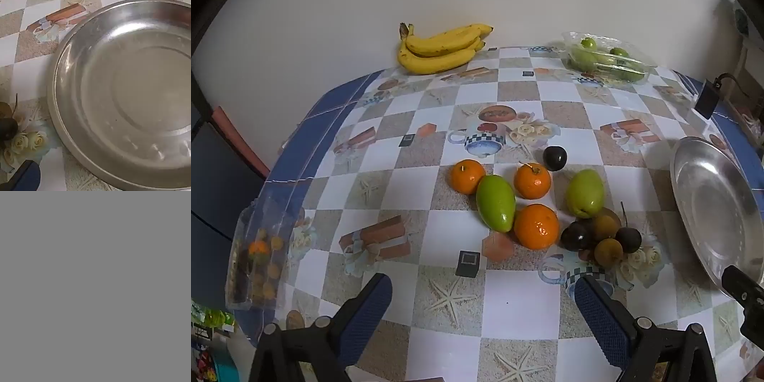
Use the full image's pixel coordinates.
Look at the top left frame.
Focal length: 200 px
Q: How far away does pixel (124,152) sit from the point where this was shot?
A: About 17.8 centimetres from the camera.
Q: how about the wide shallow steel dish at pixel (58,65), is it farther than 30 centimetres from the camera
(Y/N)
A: N
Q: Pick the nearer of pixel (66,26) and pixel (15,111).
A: Pixel (15,111) is closest.
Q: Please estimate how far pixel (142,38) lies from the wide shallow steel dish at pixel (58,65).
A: They're about 11.0 centimetres apart.
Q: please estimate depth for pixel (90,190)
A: Somewhere near 16.6 centimetres.
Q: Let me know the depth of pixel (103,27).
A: That's 23.3 centimetres.
